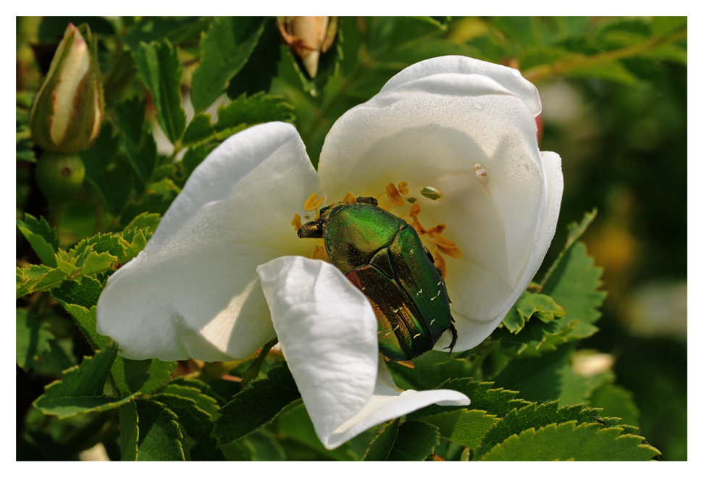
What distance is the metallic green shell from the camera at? The depth is 9.6 centimetres.
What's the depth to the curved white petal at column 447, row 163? Maybe 10.1 centimetres.
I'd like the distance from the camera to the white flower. Close to 8.8 centimetres.
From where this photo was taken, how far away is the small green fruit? I'd estimate 11.6 centimetres.
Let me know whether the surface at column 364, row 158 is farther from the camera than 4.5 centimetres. yes
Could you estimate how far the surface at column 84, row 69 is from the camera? Roughly 11.0 centimetres.
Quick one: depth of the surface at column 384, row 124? I'd estimate 9.8 centimetres.
